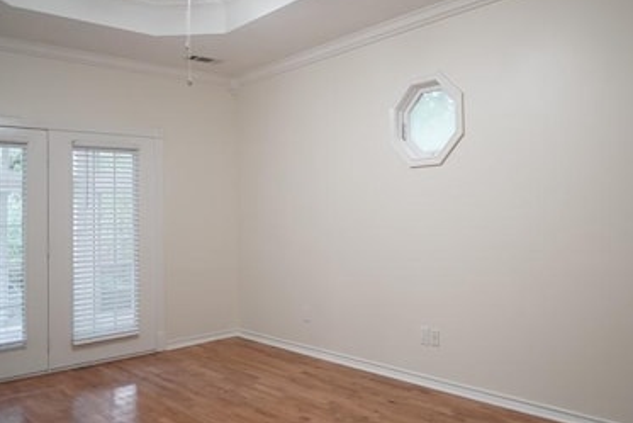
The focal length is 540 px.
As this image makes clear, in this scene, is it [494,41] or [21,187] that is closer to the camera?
[494,41]

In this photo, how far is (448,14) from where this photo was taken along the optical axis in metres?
3.84

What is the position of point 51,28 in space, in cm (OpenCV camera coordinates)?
(-209, -146, 430)

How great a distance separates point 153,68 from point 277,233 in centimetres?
204

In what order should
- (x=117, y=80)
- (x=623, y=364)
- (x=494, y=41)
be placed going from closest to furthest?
(x=623, y=364) < (x=494, y=41) < (x=117, y=80)

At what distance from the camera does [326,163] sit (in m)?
4.90

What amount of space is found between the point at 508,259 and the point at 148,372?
10.2 feet

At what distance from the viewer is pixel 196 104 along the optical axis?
5692 millimetres

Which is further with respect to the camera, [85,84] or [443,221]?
[85,84]

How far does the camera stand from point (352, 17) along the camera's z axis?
4.14 meters

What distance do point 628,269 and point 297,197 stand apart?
9.82 feet

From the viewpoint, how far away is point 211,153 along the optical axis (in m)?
5.80

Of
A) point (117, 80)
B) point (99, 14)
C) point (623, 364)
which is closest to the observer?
point (623, 364)

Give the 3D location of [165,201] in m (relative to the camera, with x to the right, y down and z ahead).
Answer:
(-1.49, -0.11, 5.43)

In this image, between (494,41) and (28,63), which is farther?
(28,63)

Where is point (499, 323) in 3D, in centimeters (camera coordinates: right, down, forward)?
(123, 75, 359)

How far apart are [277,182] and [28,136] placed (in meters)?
2.23

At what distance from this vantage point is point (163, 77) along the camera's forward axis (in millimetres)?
5453

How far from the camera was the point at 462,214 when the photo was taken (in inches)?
150

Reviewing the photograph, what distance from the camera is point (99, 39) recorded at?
181 inches

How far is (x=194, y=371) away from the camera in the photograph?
4.67 metres

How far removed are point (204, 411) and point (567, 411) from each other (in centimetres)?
232

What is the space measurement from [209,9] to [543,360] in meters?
3.71
